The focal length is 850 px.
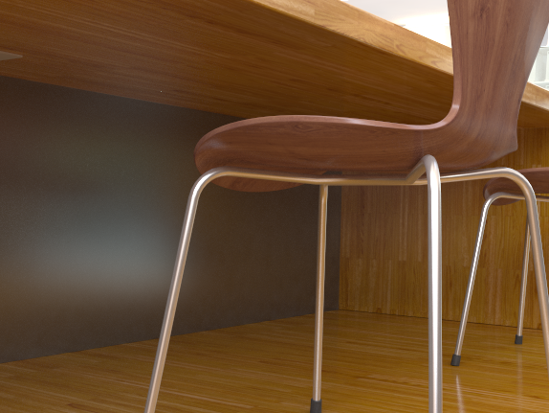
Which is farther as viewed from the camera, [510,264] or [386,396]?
[510,264]

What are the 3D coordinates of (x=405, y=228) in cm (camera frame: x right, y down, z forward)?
(39, 7, 262)

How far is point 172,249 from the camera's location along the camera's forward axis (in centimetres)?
204

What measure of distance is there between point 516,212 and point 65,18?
165 cm

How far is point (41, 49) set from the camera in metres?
1.33

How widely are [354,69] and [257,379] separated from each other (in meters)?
0.58

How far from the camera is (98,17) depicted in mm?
1113

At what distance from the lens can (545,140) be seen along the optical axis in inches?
94.7

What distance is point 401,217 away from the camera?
8.64 ft

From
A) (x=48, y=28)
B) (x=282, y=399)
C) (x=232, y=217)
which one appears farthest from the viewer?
(x=232, y=217)

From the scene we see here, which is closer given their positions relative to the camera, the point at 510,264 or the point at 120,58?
the point at 120,58

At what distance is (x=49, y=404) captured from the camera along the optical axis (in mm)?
1280

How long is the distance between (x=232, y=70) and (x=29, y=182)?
48 centimetres

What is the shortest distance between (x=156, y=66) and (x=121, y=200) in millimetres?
482

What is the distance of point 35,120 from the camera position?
1.67 m

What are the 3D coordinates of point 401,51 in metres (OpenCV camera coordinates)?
(0.20, -0.25, 1.38)

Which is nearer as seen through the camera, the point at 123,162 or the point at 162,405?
the point at 162,405

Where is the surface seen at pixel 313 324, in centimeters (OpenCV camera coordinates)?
(11, 33, 235)

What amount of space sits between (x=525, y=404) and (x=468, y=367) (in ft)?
1.10

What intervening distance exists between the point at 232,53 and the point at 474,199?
4.38ft

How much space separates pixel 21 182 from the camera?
164 cm

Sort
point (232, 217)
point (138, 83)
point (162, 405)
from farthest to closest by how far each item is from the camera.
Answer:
point (232, 217) → point (138, 83) → point (162, 405)

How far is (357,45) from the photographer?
129 centimetres
